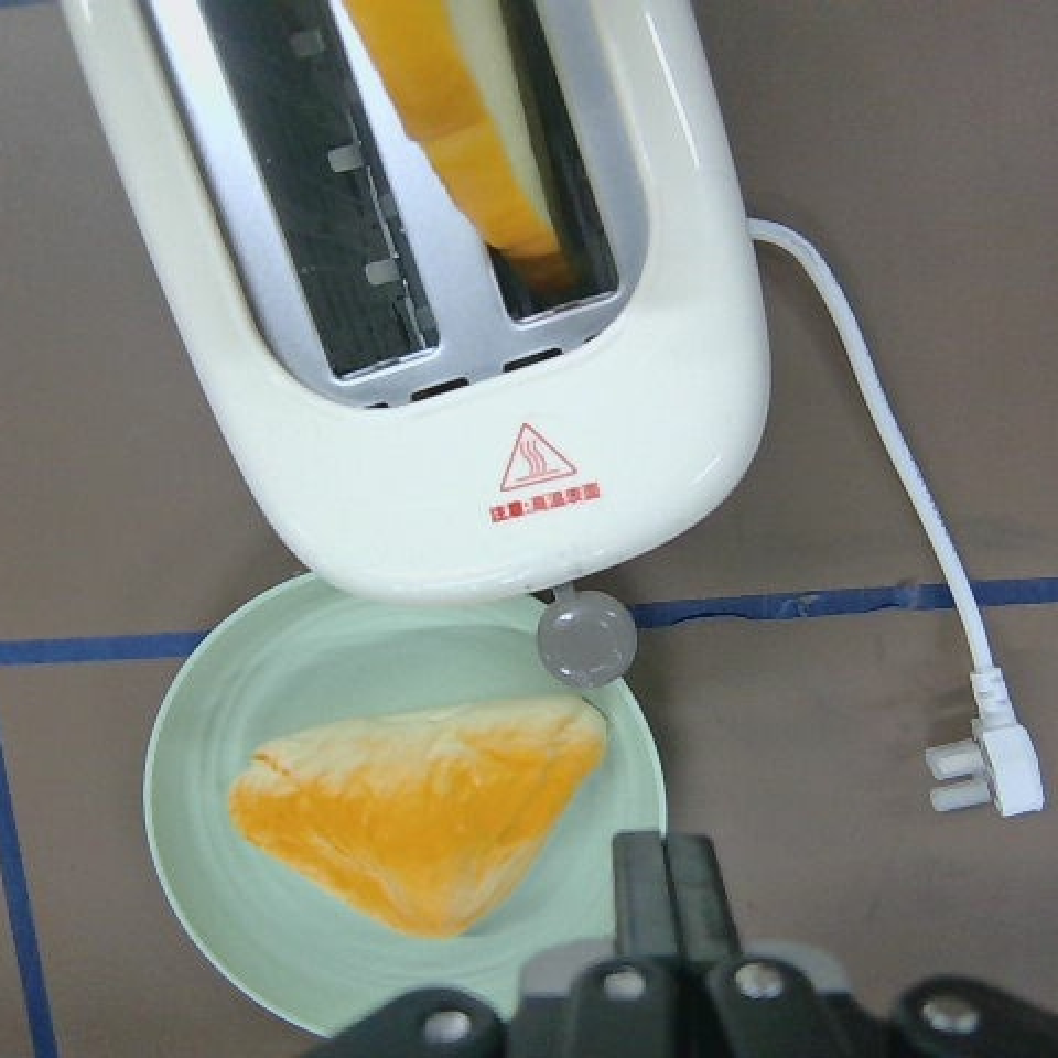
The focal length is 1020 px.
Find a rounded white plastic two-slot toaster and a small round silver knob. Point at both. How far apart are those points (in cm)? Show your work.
Rounded white plastic two-slot toaster: pixel (472, 441), depth ≈ 22.5 cm
Small round silver knob: pixel (587, 640), depth ≈ 24.7 cm
Gap across the image ≈ 5.3 cm
Depth gap = 24.7 - 22.5 = 2.2 cm
Straight-line distance = sqrt(gap across the image^2 + depth gap^2) = sqrt(5.3^2 + 2.2^2) = 5.7 cm
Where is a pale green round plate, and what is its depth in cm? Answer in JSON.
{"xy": [274, 664], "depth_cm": 39.5}
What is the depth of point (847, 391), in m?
0.376
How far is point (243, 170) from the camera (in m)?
0.220
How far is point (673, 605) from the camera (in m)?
0.393
